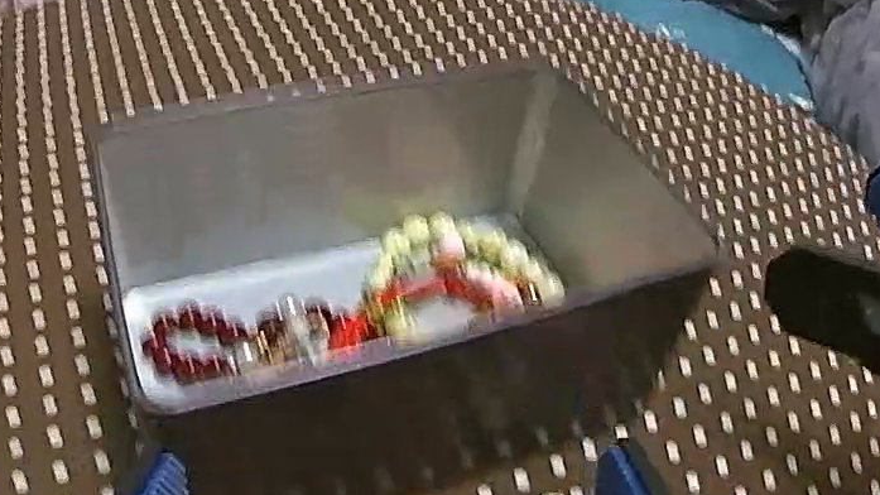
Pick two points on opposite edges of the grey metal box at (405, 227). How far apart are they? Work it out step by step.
Real size ≈ 11.3 cm
Edges: (375, 82), (458, 479)
Size in pixels = √((458 − 375)² + (479 − 82)²) = 406 px
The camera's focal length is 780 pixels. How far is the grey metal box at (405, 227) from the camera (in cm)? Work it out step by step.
Distance from the camera = focal length × real size / size in pixels = 780 × 11.3 / 406 = 21.7 cm
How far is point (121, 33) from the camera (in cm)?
35.9
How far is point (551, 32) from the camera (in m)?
0.395
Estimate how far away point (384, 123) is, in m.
0.229
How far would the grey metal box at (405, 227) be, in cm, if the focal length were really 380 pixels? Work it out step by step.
Distance from the camera = focal length × real size / size in pixels = 380 × 11.3 / 406 = 10.6 cm
